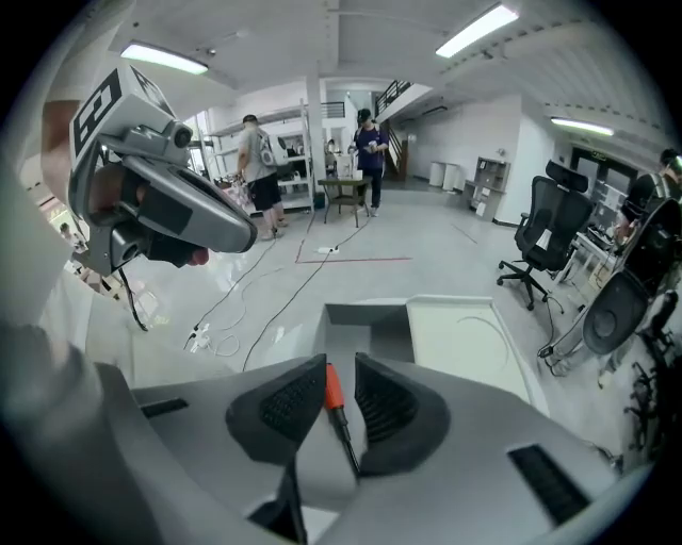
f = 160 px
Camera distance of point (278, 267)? 5.0 feet
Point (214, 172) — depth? 7.7 feet
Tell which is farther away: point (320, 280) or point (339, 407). point (320, 280)
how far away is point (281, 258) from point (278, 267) 0.6 feet
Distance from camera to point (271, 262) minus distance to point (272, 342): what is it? 2.2 feet
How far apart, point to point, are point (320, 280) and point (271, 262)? 2.1 feet
